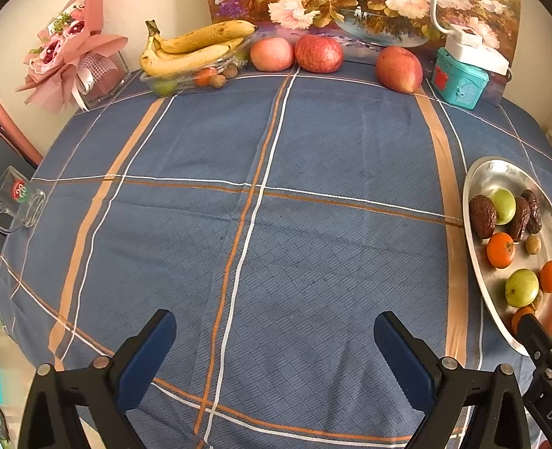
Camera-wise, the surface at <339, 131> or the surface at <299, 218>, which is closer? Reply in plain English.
Comparing the surface at <339, 131> and the surface at <299, 218>, the smaller distance from the camera belongs to the surface at <299, 218>.
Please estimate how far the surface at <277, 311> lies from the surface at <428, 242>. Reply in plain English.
The vector from the surface at <277, 311> to the surface at <428, 242> has a length of 0.150 m.
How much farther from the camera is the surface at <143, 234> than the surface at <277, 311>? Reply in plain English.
The front-to-back separation from the surface at <277, 311> back to the surface at <143, 234> is 0.047 m.
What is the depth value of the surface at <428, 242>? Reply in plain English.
The surface at <428, 242> is at a depth of 0.188 m.
